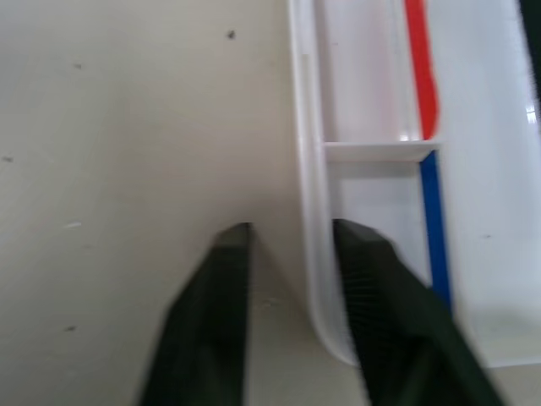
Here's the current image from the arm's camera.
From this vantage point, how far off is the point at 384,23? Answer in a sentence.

From the viewpoint of this photo, the point at 384,23 is 12.5 centimetres away.

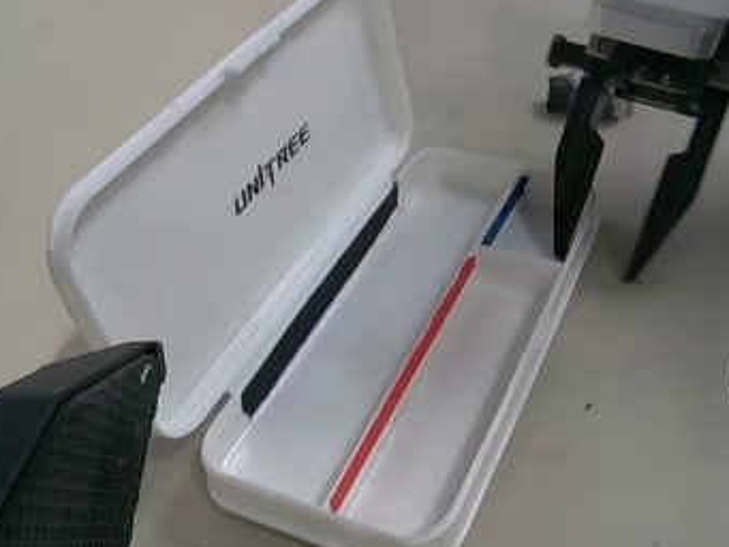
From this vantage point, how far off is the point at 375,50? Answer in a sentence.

From the viewpoint of this photo, the point at 375,50 is 36.8 centimetres away.

